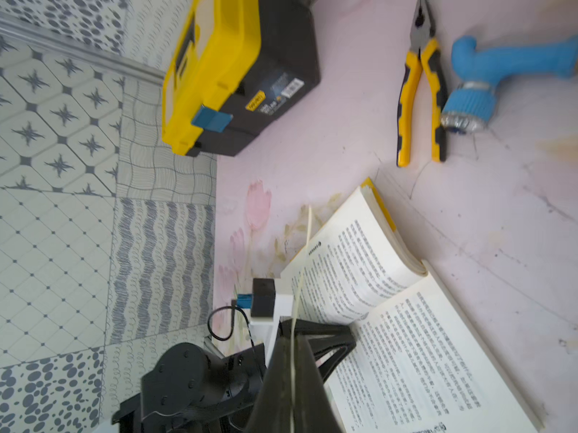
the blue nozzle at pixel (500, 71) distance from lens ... 20.8cm
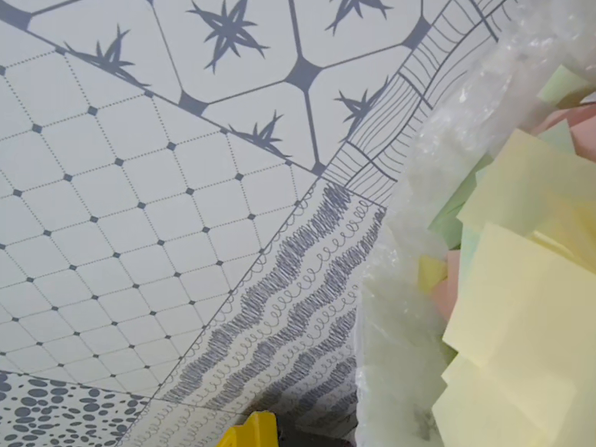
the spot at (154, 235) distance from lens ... 49.9cm
